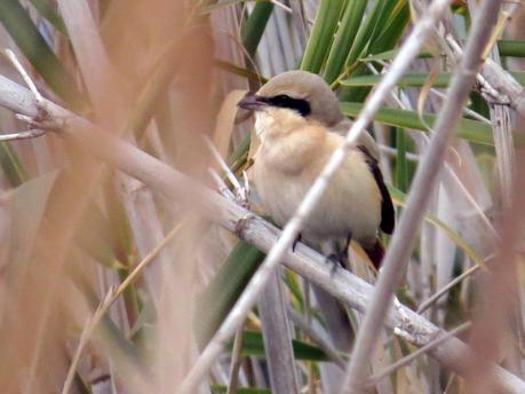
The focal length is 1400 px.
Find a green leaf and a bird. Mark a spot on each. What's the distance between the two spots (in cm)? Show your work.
Green leaf: pixel (416, 124), depth ≈ 70.3 cm
Bird: pixel (304, 156), depth ≈ 74.2 cm
Gap in the image plane ≈ 5.7 cm
Depth gap = 74.2 - 70.3 = 3.9 cm
Straight-line distance = √(gap in the image plane² + depth gap²) = √(5.7² + 3.9²) = 6.9 cm
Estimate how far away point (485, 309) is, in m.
0.43
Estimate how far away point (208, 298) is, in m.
0.70
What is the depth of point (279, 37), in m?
0.82
